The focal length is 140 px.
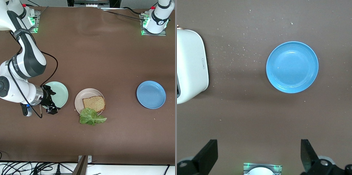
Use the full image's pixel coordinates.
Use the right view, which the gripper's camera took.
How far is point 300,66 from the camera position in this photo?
0.544 meters

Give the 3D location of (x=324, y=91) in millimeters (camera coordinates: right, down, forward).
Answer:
(252, 16, 584)

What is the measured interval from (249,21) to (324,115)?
1.633 feet

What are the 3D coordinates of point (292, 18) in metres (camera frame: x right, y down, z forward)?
(0.099, -0.247, 0.504)

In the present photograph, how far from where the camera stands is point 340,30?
51.2 cm

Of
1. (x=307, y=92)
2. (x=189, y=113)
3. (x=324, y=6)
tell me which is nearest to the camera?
(x=324, y=6)

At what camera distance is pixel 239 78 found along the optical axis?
1.885 ft

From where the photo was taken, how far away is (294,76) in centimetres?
55.7

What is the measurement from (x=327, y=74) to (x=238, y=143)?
50.4cm

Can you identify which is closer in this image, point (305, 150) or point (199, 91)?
point (305, 150)

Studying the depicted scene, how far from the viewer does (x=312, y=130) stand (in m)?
0.641

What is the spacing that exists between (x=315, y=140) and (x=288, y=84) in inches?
12.27

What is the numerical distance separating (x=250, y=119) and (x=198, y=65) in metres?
0.311

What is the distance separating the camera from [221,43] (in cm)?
53.5

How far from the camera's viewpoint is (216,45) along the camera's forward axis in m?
0.538

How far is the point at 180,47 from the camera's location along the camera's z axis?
39.2 centimetres

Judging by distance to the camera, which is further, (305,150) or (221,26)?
(221,26)
